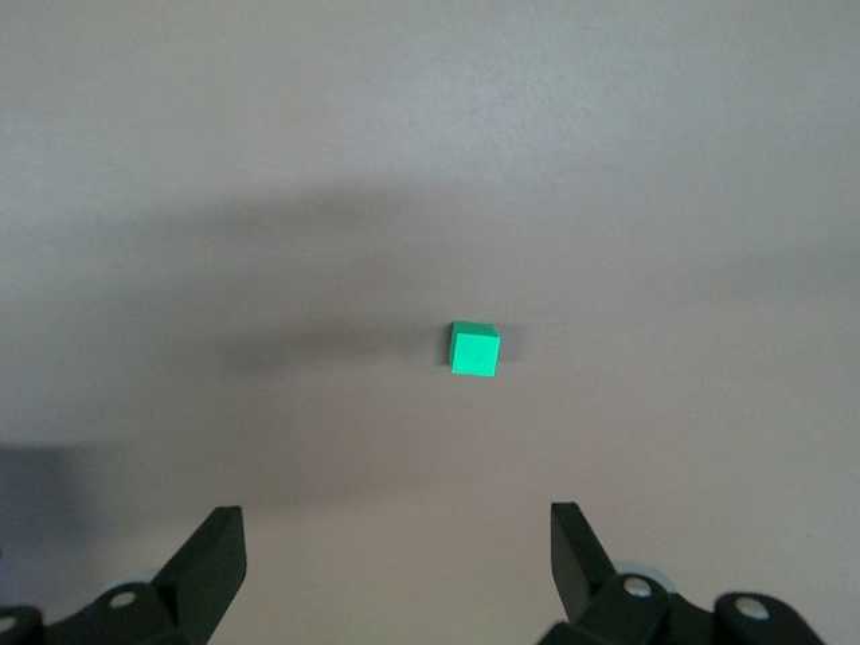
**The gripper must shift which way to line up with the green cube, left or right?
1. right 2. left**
1. right

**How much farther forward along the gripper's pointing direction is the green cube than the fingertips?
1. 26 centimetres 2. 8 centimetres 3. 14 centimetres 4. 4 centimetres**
1. 26 centimetres

